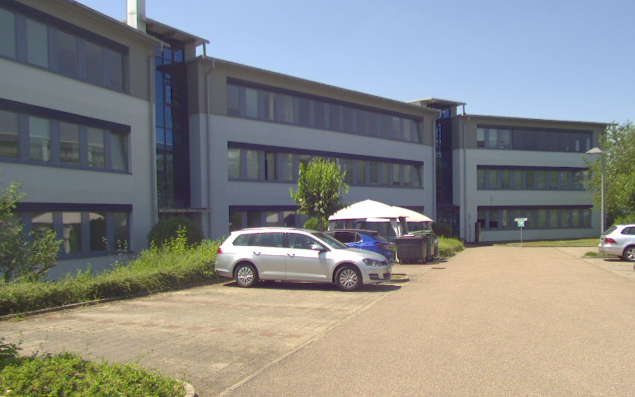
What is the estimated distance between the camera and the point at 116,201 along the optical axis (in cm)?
2161

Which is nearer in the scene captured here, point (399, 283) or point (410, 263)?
point (399, 283)

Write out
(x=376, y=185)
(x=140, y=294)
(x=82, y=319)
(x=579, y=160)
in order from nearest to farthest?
(x=82, y=319), (x=140, y=294), (x=376, y=185), (x=579, y=160)

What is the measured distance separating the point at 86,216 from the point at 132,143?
3.83 meters

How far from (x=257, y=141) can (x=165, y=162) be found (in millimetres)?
5229

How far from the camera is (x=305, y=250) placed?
12779 millimetres

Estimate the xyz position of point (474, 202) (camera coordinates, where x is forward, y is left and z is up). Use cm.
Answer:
(4210, -1247, -32)

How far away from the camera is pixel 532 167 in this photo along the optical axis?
145 feet

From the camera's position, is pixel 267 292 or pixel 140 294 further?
pixel 267 292

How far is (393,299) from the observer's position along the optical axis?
10.8 metres

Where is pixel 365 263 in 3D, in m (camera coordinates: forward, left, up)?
(12.26, -1.10, -1.47)

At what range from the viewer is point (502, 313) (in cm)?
877

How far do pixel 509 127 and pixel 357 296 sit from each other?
1423 inches

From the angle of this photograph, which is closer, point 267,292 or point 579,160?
point 267,292

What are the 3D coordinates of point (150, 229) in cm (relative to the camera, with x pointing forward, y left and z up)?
(2344, 736, -135)

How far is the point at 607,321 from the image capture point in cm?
772

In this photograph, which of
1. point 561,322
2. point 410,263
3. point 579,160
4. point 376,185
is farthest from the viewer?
point 579,160

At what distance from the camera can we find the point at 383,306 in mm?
10007

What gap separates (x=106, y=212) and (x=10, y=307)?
1268 cm

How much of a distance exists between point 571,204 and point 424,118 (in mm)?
16436

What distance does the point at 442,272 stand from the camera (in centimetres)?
1751

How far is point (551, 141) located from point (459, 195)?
10.4 metres

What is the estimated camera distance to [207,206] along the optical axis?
2629cm
